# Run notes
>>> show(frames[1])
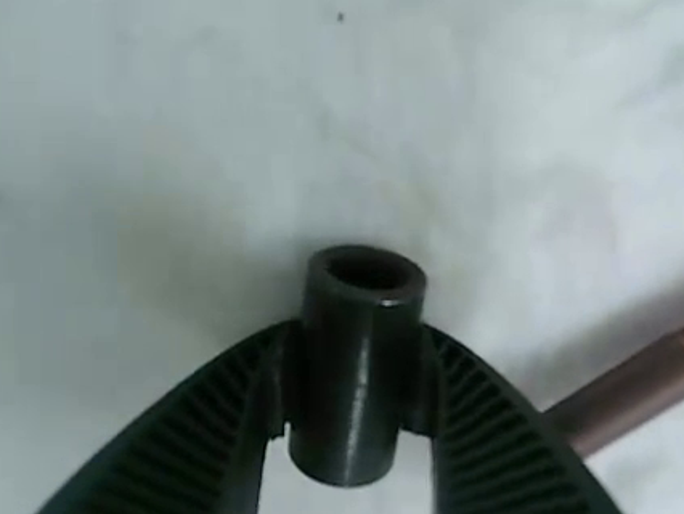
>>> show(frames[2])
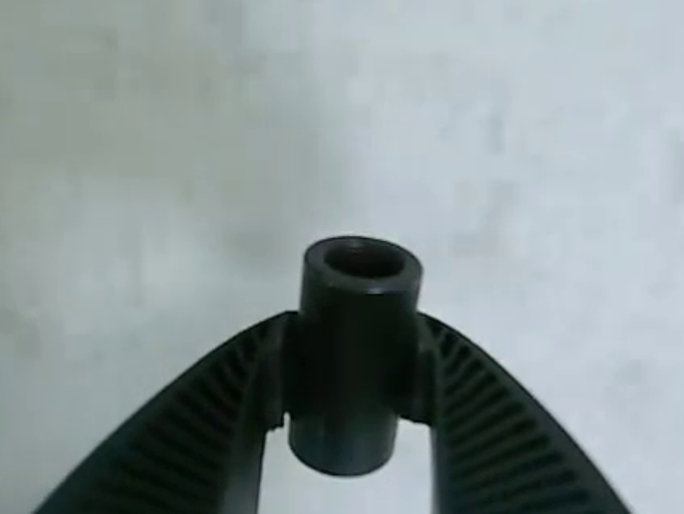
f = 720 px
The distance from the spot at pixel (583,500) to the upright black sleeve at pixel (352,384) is 0.043 m.
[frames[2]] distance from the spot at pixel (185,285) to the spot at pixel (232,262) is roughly 0.012 m
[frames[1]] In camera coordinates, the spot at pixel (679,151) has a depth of 0.116 m.
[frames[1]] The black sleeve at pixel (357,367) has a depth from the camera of 0.118 m.
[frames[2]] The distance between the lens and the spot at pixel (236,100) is 0.139 m.
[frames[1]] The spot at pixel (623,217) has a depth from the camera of 0.122 m.
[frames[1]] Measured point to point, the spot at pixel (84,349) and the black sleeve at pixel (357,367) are 0.058 m apart.
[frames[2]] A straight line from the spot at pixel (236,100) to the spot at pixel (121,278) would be 0.048 m long.
